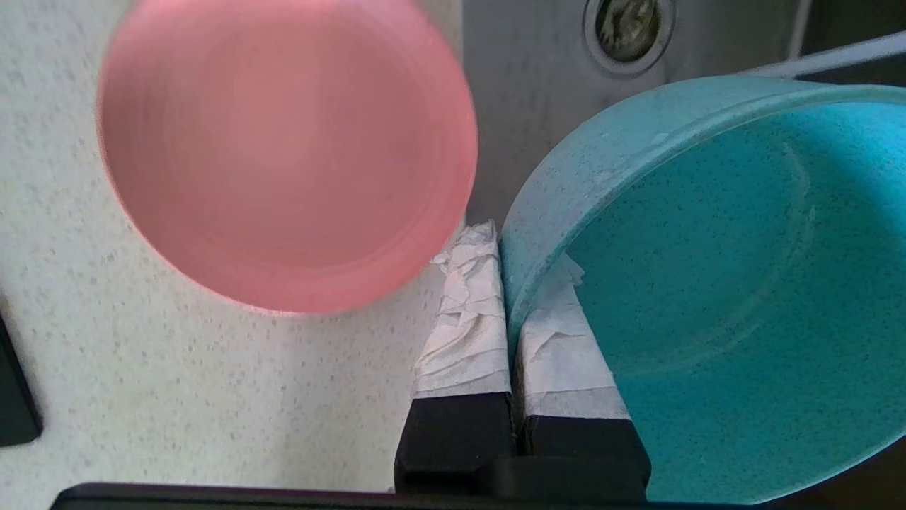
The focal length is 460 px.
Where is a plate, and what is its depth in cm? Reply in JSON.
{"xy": [283, 149], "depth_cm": 27.6}
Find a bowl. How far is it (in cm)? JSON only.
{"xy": [708, 283], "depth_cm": 17.1}
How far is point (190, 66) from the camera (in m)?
0.25
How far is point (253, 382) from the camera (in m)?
0.32
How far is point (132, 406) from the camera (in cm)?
30.4
